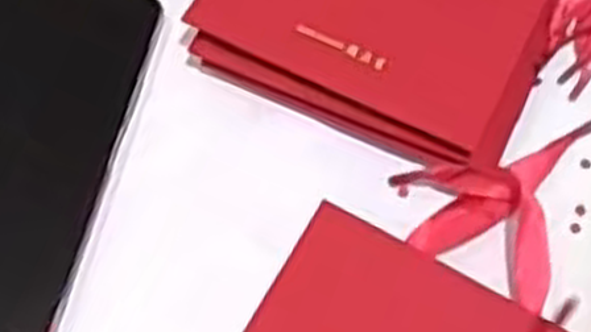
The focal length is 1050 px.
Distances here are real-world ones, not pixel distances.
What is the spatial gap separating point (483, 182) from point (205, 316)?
13.0cm

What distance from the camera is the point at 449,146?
1.483 feet

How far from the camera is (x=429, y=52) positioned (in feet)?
1.519

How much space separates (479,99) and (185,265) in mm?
144

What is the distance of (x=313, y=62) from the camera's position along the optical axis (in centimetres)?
46.5

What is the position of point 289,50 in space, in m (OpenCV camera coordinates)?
(-0.002, -0.051, 0.466)

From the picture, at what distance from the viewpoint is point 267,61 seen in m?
0.468

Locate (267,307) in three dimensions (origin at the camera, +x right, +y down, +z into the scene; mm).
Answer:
(-11, 58, 433)

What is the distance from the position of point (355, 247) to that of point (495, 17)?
4.84 inches

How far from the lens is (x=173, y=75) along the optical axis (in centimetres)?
48.0

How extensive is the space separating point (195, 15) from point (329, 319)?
0.484 feet

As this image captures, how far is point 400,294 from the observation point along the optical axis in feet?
1.430

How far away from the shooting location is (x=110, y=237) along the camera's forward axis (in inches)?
18.04

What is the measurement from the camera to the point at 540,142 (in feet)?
1.527

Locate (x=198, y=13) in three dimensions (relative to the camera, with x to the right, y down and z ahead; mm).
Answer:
(-42, -67, 472)

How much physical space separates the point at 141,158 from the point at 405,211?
0.385 ft

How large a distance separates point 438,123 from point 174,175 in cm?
11.8

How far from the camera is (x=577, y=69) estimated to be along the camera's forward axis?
0.477 meters
